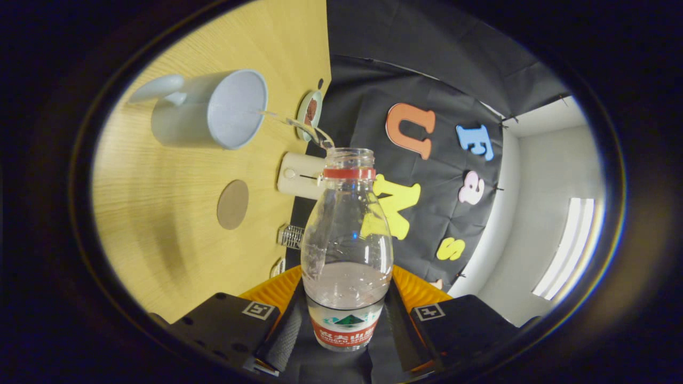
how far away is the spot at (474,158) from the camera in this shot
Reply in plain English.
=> The distance from the camera to the spot at (474,158) is 91.0cm.
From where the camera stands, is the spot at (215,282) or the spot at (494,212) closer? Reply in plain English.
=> Looking at the spot at (215,282) and the spot at (494,212), what sits nearer the lens is the spot at (215,282).
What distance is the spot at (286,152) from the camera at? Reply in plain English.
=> The distance between the camera and the spot at (286,152) comes out to 46.8cm.
